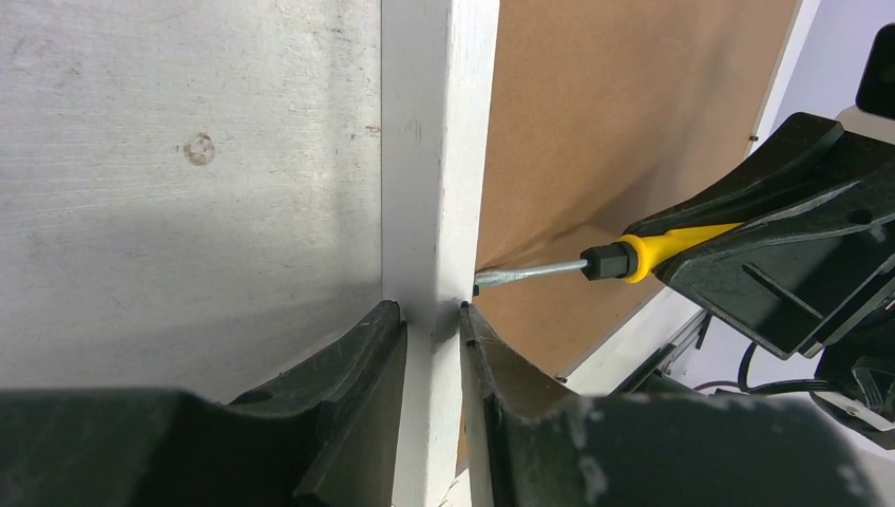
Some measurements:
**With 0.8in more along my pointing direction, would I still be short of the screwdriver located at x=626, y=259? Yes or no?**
yes

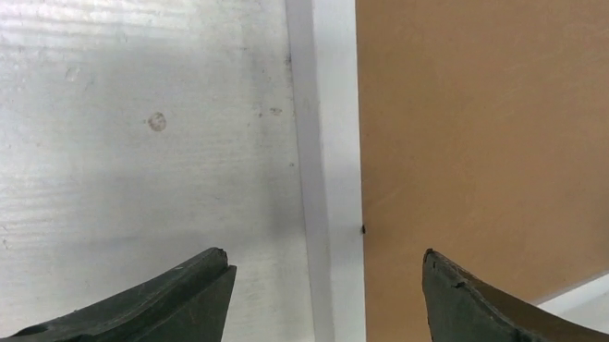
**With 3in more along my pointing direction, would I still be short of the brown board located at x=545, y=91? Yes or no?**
yes

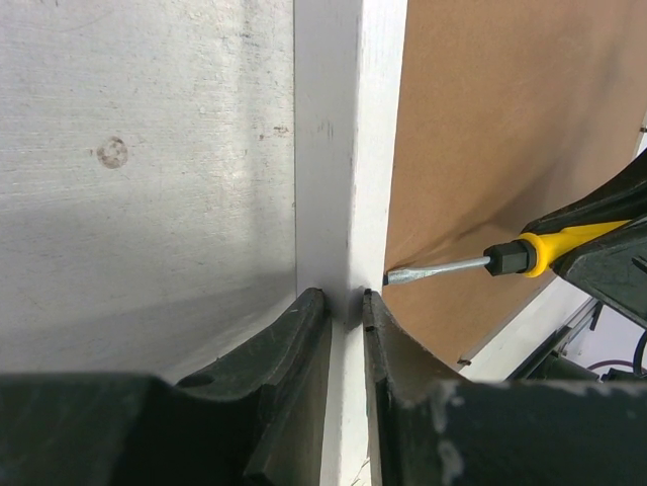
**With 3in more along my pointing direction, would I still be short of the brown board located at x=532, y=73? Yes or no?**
yes

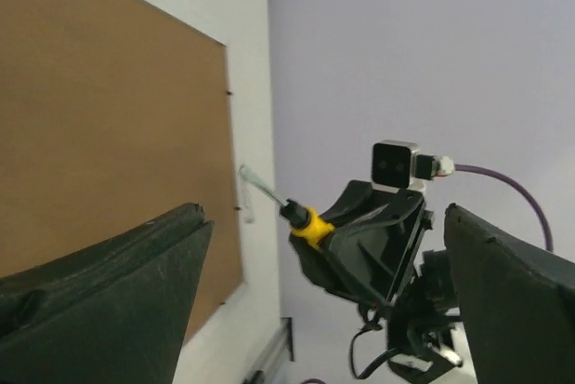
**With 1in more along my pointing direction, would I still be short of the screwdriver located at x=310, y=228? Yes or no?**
yes

